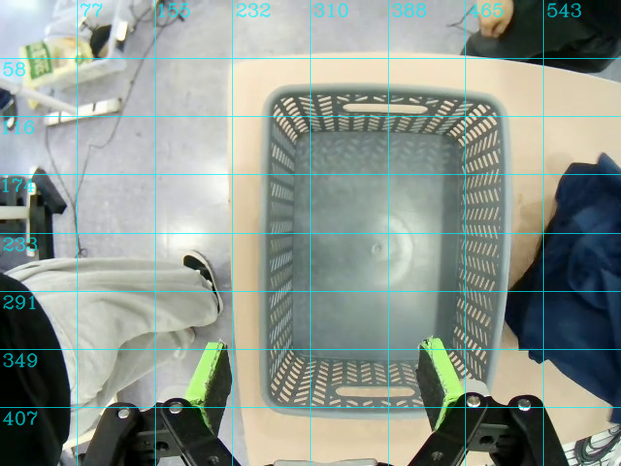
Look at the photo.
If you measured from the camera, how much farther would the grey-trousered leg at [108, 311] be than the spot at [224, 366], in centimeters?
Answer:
45.7
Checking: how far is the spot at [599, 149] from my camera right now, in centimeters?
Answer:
37.2
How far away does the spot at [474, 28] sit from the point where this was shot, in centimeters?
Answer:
116.3
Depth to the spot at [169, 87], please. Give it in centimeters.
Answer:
130.8
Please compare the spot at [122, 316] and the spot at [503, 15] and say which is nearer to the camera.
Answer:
spot at [503, 15]
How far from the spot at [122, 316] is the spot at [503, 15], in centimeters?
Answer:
95.5
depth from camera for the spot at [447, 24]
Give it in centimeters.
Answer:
117.5
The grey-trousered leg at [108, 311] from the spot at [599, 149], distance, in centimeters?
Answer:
86.7
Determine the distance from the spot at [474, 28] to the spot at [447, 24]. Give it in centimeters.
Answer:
12.1
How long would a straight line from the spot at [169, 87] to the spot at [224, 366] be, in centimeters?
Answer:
146.7
